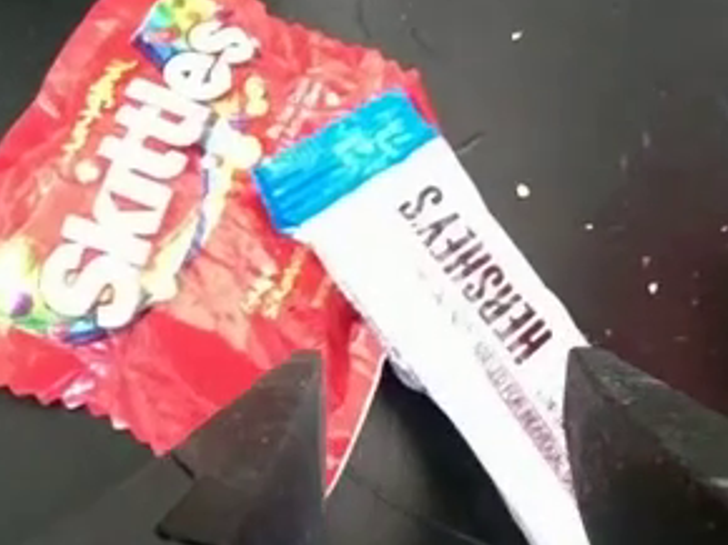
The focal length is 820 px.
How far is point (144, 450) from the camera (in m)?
0.127
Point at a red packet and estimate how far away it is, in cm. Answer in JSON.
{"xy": [106, 287], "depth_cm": 12.2}
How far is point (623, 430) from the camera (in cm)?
8.6
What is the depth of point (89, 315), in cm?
12.1
